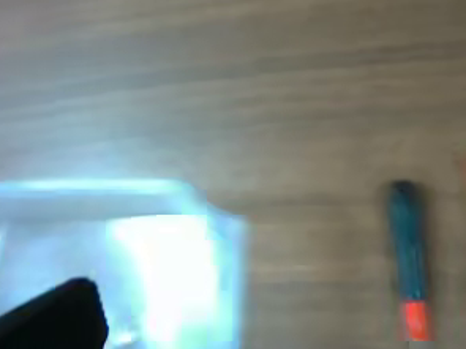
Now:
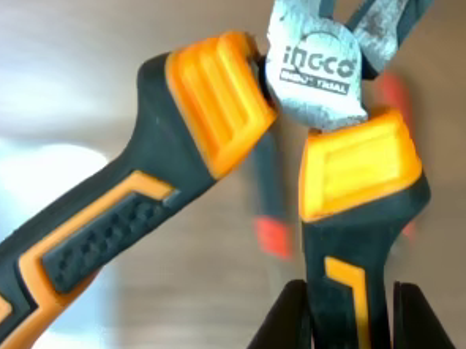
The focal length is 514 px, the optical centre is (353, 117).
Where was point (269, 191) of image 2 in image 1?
[410, 271]
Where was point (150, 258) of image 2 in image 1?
[283, 334]
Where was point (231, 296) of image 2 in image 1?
out of view
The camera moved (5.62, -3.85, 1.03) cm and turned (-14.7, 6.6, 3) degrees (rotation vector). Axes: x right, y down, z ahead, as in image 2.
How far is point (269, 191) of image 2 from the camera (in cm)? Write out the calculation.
Same point in image 1: (410, 271)
Lens distortion: small
Without the rotation = (410, 271) rotated by (14.7, -6.6, -3) degrees = (353, 133)
Shift in x = 353 − 269 = 84 px
Pixels from centre = 353 − 353 = 0 px
Depth = (focal length × move right − pixels from centre × move ahead) ÷ shift = (514 × 5.62 − 0 × 1.03) ÷ 84 = (2888.68 − 0) ÷ 84 = 2888.68 ÷ 84 = 34.4 cm
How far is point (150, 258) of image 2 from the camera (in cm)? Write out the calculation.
Same point in image 1: (283, 334)
Lens distortion: small
Without the rotation = (283, 334) rotated by (14.7, -6.6, -3) degrees = (236, 198)
Shift in x = 236 − 150 = 86 px
Pixels from centre = 236 − 353 = -117 px
Depth = (focal length × move right − pixels from centre × move ahead) ÷ shift = (514 × 5.62 − (-117) × 1.03) ÷ 86 = (2888.68 − (-120.51)) ÷ 86 = 3009.19 ÷ 86 = 35.0 cm
